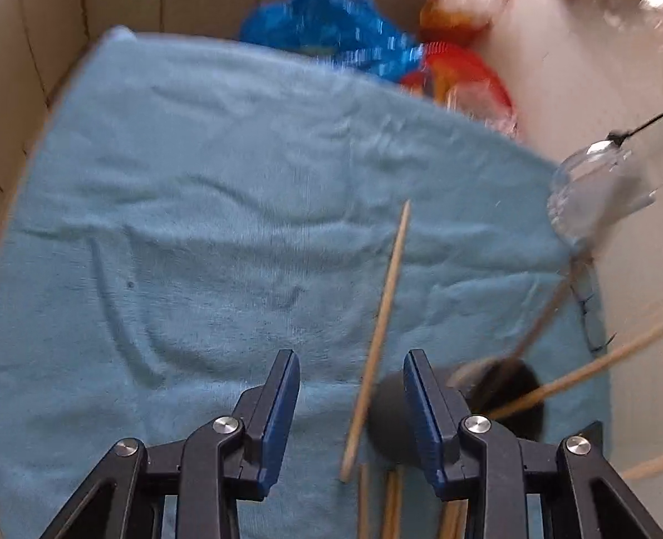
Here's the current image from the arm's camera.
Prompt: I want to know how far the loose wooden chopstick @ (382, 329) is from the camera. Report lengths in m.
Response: 0.263m.

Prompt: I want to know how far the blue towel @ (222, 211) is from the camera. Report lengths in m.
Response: 0.245m.

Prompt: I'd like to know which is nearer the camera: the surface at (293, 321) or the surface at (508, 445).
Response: The surface at (508, 445).

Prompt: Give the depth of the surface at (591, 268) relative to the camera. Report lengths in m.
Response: 0.414m.

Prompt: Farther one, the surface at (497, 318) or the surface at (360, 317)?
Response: The surface at (497, 318).

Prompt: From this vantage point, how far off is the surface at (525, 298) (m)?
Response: 0.334m.

